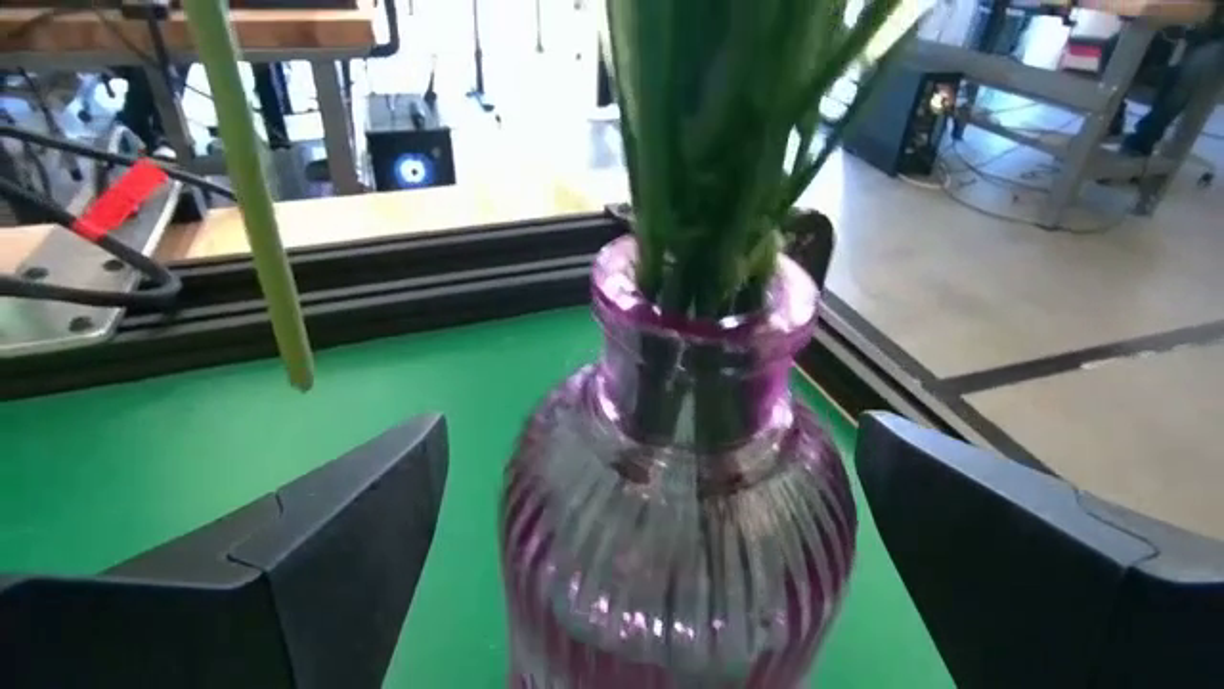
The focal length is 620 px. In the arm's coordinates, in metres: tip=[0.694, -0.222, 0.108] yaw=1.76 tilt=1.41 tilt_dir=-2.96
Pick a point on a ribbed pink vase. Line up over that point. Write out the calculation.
Ribbed pink vase: at (677, 504)
Going straight down, the gripper lands: below the image
Gap right in the image ≈ -0.003 m
Gap up in the image ≈ -0.024 m, ignoring height (the point only appears above the landing spot because of the viewpoint)
Image right, in the arm's axes = (cos(yaw), sin(yaw)) = (cos(1.76), sin(1.76)) = (-0.188, 0.982)
Image up, in the arm's axes = (-sin(yaw), cos(yaw)) = (-0.982, -0.188)
Move = gap right × image right + gap up × image up = -0.003 × (-0.188, 0.982) + (-0.024) × (-0.982, -0.188) = (0.024, 0.002) m
Goal = tip + move = (0.694, -0.222) + (0.024, 0.002) = (0.718, -0.220) m
Length of the move = √(0.024² + 0.002²) = 0.024 m
Lined up to begin with (within 0.02 m)? 0.024 ≥ 0.02, so no
